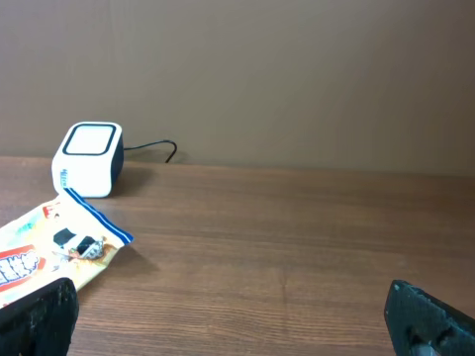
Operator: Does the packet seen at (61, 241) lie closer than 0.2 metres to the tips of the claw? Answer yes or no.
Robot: no
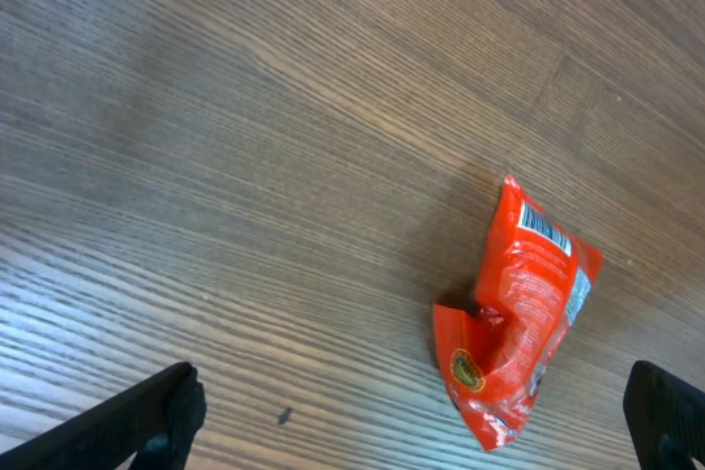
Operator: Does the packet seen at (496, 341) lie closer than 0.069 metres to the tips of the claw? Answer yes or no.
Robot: no
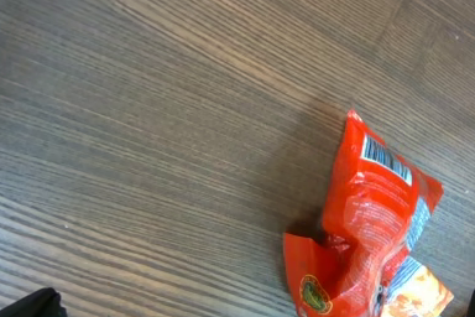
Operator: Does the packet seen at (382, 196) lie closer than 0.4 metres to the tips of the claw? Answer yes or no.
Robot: yes
